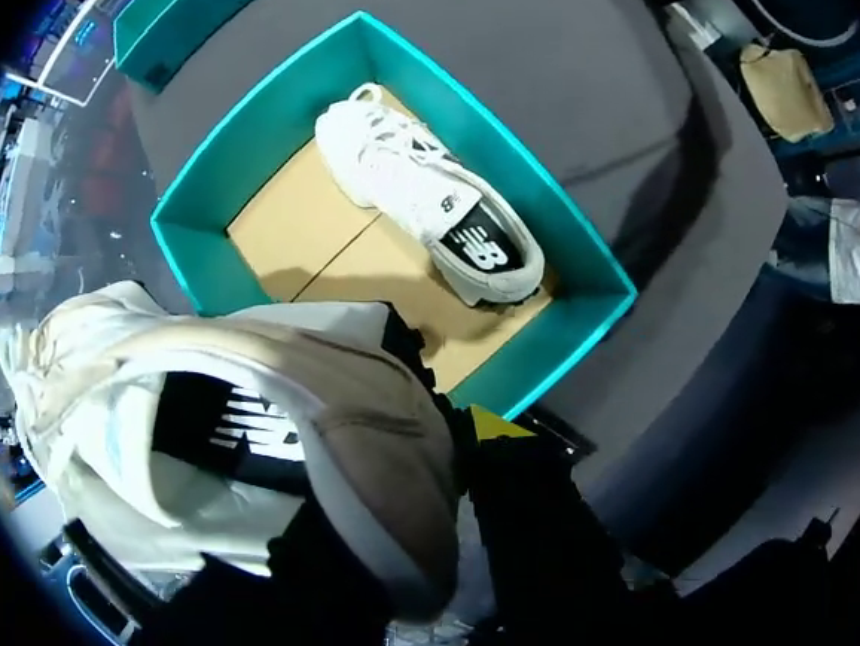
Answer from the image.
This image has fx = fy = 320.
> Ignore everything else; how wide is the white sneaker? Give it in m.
0.074
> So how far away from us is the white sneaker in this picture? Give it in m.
0.253
